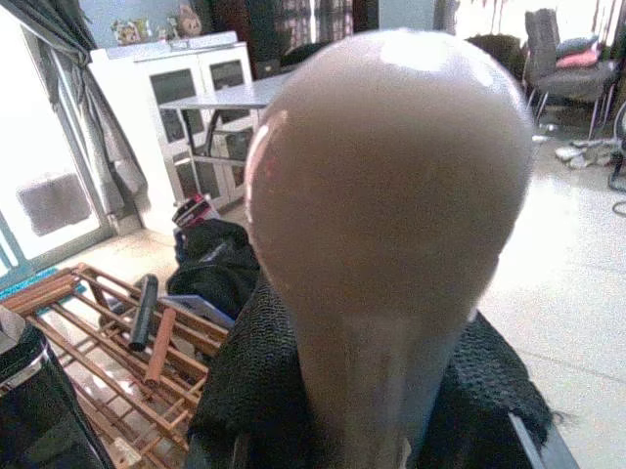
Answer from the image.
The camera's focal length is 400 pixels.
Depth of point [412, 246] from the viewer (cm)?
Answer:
6.1 centimetres.
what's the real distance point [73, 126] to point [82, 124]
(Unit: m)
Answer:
0.053 metres.
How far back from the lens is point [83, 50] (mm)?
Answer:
1612 millimetres.
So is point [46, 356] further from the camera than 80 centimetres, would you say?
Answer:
No.
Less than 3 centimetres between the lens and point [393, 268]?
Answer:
No.
